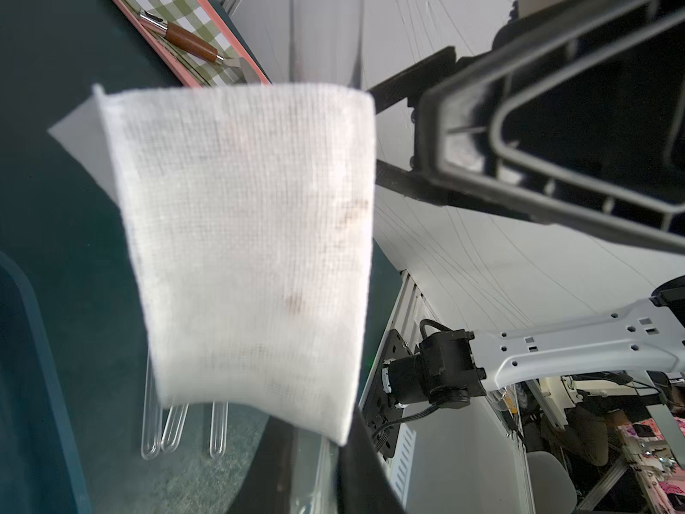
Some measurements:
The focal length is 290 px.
How far is pixel (409, 250) away from pixel (73, 371)?
A: 25.1 inches B: 36.1 inches
A
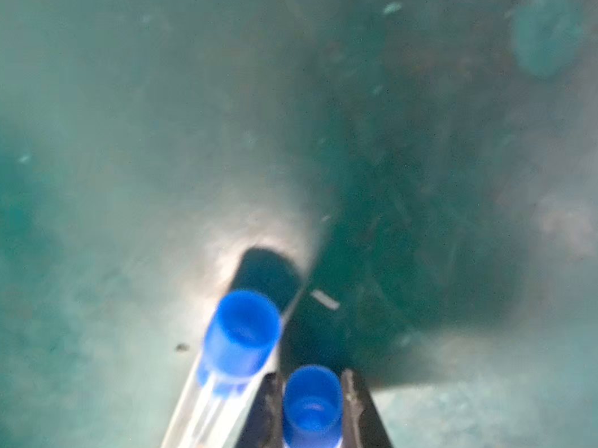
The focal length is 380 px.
How far is pixel (348, 115) away from pixel (23, 96)?
A: 1.8 inches B: 2.9 inches
B
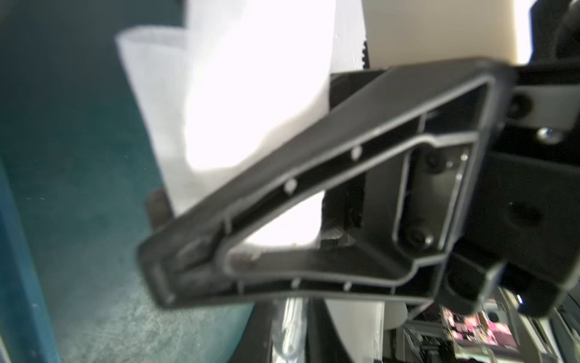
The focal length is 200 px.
How far is pixel (267, 19) away from pixel (206, 312)?
A: 5.8 inches B: 25.9 inches C: 12.2 inches
C
